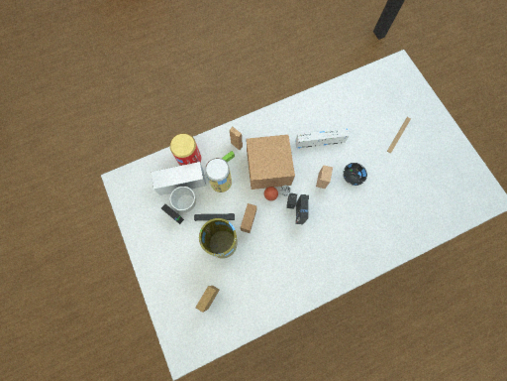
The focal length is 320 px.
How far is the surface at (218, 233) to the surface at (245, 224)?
3.7 inches
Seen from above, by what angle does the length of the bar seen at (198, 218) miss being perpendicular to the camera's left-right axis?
88 deg
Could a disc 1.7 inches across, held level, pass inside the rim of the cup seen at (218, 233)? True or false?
True
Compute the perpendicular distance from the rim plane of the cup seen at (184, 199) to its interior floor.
2.2 inches
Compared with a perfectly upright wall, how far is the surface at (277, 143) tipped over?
90 deg
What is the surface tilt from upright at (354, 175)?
89 deg
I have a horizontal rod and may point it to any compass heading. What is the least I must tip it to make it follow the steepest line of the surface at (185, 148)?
1 deg
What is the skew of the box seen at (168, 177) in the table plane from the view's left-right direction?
12 deg
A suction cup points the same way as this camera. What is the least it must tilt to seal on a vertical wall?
74 deg
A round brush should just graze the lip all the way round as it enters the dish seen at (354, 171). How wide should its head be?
2.6 inches
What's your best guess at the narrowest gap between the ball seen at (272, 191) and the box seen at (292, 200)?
1.2 inches
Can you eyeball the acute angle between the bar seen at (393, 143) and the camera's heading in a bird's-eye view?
33 deg
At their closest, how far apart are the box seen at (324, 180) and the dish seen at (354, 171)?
1.6 inches
